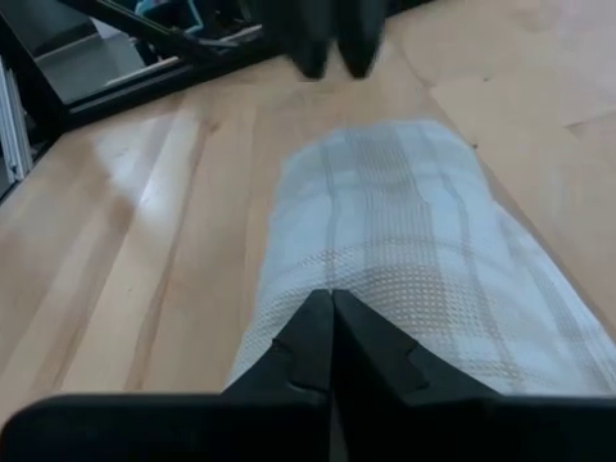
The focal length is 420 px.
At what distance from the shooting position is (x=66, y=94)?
56.3cm

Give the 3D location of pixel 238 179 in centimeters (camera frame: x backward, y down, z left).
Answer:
(-30.3, -3.8, 5.1)

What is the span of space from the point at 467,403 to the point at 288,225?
123 millimetres

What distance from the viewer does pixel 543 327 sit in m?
0.128

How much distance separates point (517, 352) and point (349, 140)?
12.0cm

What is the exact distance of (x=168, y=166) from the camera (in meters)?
0.356

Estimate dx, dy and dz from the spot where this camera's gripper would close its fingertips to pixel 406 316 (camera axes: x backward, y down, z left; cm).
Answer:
(0.0, 0.3, -1.9)

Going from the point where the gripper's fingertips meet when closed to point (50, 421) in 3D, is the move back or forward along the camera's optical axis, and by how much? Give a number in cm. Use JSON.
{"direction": "back", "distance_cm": 7.5}

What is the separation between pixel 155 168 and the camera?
363mm

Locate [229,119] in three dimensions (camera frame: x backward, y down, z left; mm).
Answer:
(-395, -106, 75)

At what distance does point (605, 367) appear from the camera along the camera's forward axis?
5.04 inches

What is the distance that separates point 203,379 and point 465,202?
0.424 feet

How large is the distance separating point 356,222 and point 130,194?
256 mm

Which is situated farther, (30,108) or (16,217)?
(30,108)

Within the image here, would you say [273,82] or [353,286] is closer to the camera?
[353,286]

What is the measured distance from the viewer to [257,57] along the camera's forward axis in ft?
1.651

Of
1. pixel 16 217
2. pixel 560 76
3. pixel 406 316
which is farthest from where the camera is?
pixel 16 217

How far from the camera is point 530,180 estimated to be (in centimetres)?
21.1

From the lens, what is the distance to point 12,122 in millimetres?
473

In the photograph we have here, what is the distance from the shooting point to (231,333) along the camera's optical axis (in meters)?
0.193

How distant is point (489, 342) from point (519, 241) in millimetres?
76

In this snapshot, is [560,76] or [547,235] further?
[560,76]

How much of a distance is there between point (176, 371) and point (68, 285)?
5.05 inches

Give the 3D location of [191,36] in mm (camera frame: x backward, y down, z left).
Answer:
(-502, -237, 142)

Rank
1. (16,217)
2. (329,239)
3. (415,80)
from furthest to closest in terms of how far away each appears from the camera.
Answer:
(16,217) → (415,80) → (329,239)

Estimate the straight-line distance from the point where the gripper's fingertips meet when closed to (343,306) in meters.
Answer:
0.017

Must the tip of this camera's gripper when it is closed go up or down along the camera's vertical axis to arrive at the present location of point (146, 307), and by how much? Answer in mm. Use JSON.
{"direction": "down", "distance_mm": 23}
